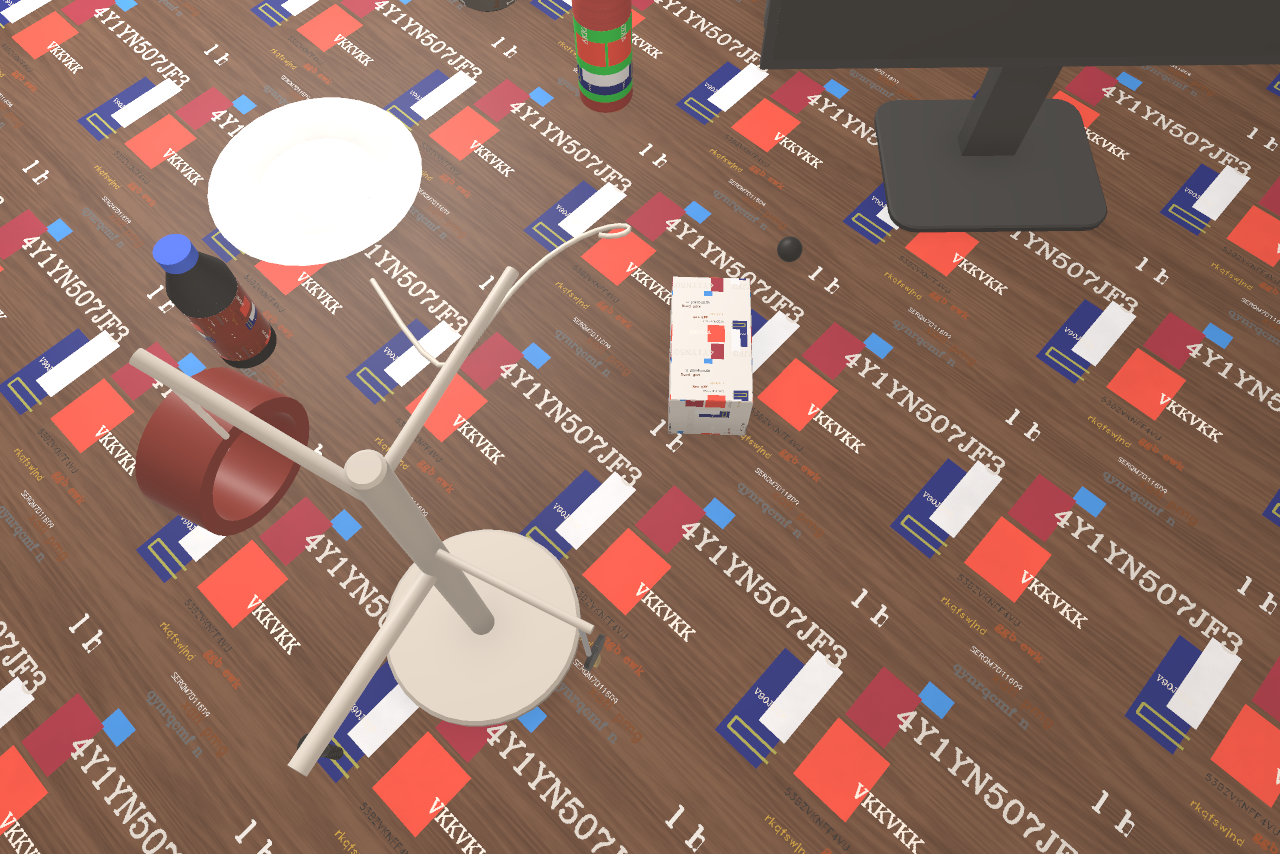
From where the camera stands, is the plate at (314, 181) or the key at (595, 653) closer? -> The key is in front.
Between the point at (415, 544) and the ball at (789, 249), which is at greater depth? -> The ball at (789, 249) is farther.
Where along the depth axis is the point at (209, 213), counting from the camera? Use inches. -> That's 35.9 inches.
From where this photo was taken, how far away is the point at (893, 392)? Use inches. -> 32.4 inches.
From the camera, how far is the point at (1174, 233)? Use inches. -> It's about 35.3 inches away.
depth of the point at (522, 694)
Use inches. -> 27.5 inches or so.
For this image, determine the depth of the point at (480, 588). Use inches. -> About 28.9 inches.
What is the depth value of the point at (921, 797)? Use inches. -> Approximately 26.7 inches.
